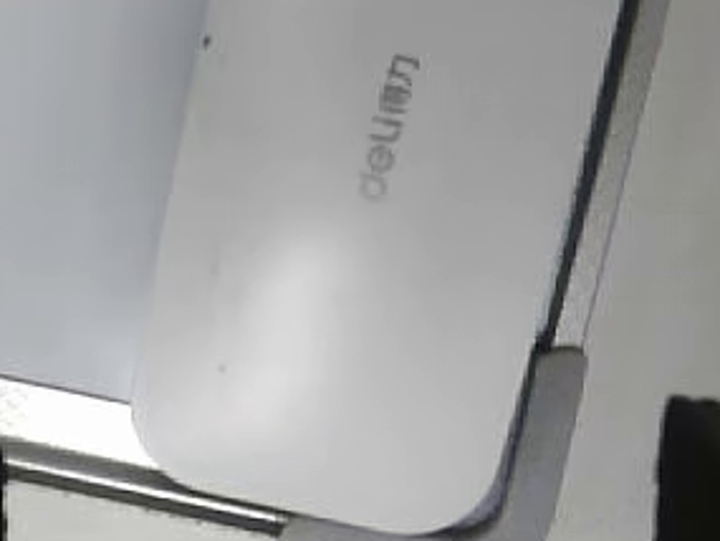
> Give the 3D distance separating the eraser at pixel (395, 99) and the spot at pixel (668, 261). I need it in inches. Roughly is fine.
It's about 3 inches.
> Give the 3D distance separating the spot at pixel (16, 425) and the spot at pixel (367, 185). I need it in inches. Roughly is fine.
It's about 4 inches.
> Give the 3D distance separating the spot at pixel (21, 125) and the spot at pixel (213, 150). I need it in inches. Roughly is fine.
It's about 2 inches.
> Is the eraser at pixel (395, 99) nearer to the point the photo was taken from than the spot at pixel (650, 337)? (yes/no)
yes
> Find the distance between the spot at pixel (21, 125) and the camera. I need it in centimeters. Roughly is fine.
That's 23 centimeters.
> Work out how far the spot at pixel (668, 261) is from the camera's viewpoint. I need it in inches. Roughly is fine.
About 9 inches.
